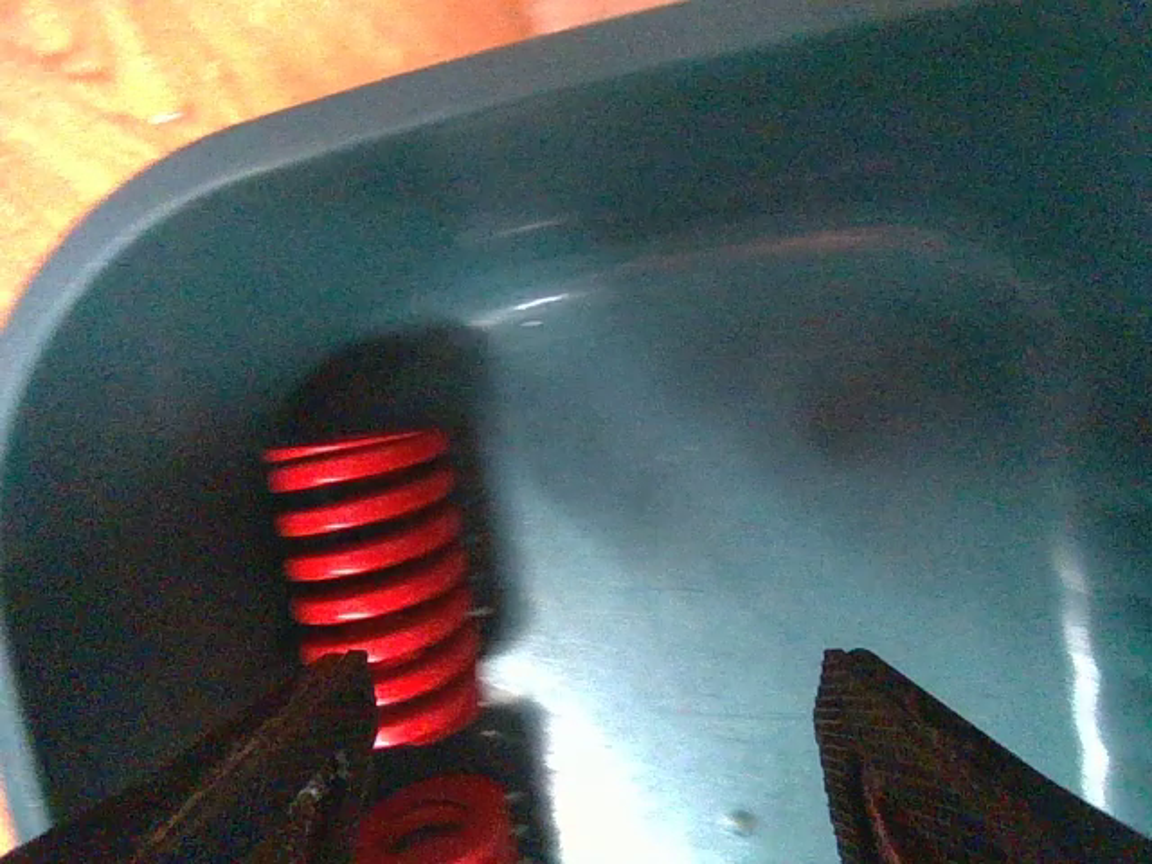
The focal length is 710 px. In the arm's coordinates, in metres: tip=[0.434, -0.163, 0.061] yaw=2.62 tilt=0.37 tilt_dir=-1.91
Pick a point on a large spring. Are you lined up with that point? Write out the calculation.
Large spring: at (369, 576)
Going straight down, the gripper lands at: (610, 598)
Gap right in the image ~ -0.037 m
Gap up in the image ~ 0.010 m
Image right, in the arm's axes = (cos(yaw), sin(yaw)) = (cos(2.62), sin(2.62)) = (-0.867, 0.498)
Image up, in the arm's axes = (-sin(yaw), cos(yaw)) = (-0.498, -0.867)
Move = gap right * image right + gap up * image up = -0.037 * (-0.867, 0.498) + 0.010 * (-0.498, -0.867) = (0.027, -0.027) m
Goal = tip + move = (0.434, -0.163) + (0.027, -0.027) = (0.461, -0.190) m
Length of the move = sqrt(0.027**2 + (-0.027)**2) = 0.038 m
Lined up (within 0.02 m)? 0.038 >= 0.02, so no
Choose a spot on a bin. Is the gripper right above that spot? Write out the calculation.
Bin: at (773, 342)
Going straight down, the gripper lands at: (610, 598)
Gap right in the image ~ 0.030 m
Gap up in the image ~ 0.047 m
Image right, in the arm's axes = (cos(yaw), sin(yaw)) = (cos(2.62), sin(2.62)) = (-0.867, 0.498)
Image up, in the arm's axes = (-sin(yaw), cos(yaw)) = (-0.498, -0.867)
Move = gap right * image right + gap up * image up = 0.030 * (-0.867, 0.498) + 0.047 * (-0.498, -0.867) = (-0.049, -0.026) m
Goal = tip + move = (0.434, -0.163) + (-0.049, -0.026) = (0.385, -0.189) m
Length of the move = sqrt((-0.049)**2 + (-0.026)**2) = 0.055 m
Lined up (within 0.02 m)? 0.055 >= 0.02, so no
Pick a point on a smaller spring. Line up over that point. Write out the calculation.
Smaller spring: at (432, 823)
Going straight down, the gripper lands at: (610, 598)
Gap right in the image ~ -0.033 m
Gap up in the image ~ -0.042 m
Image right, in the arm's axes = (cos(yaw), sin(yaw)) = (cos(2.62), sin(2.62)) = (-0.867, 0.498)
Image up, in the arm's axes = (-sin(yaw), cos(yaw)) = (-0.498, -0.867)
Move = gap right * image right + gap up * image up = -0.033 * (-0.867, 0.498) + (-0.042) * (-0.498, -0.867) = (0.050, 0.020) m
Goal = tip + move = (0.434, -0.163) + (0.050, 0.020) = (0.484, -0.143) m
Length of the move = sqrt(0.050**2 + 0.020**2) = 0.054 m
Lined up to begin with (within 0.02 m)? 0.054 >= 0.02, so no
